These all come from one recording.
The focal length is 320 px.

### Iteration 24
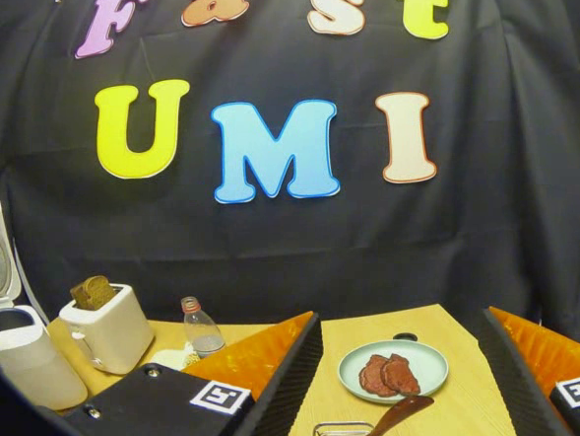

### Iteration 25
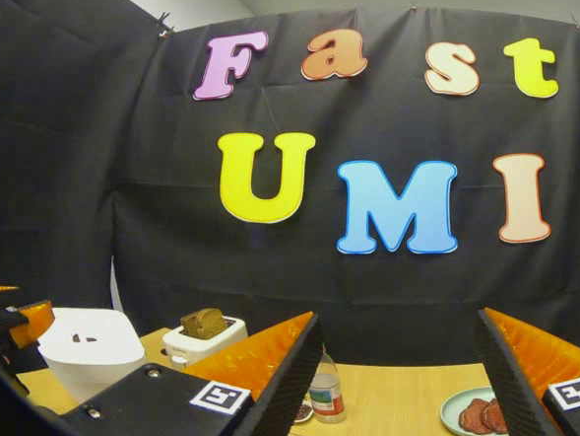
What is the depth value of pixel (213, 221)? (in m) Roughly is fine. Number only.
1.05
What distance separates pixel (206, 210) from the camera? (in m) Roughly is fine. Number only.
1.06
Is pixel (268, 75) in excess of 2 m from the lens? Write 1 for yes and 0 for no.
0
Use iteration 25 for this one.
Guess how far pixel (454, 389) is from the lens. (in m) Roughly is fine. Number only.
0.54
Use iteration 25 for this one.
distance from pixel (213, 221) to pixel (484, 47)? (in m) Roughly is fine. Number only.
1.18
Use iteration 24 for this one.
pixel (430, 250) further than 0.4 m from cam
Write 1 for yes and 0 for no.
1
